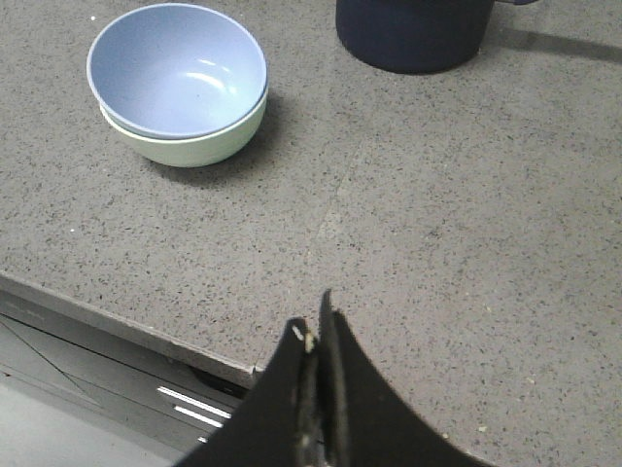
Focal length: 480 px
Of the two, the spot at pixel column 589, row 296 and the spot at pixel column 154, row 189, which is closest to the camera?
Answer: The spot at pixel column 589, row 296
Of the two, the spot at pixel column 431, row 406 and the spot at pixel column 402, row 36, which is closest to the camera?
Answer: The spot at pixel column 431, row 406
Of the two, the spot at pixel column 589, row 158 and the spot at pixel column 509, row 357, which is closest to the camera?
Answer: The spot at pixel column 509, row 357
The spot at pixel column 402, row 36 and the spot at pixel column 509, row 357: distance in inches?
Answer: 11.7 in
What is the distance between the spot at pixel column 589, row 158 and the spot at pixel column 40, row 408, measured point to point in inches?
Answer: 42.6 in
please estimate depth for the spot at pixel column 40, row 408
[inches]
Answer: 39.4 in
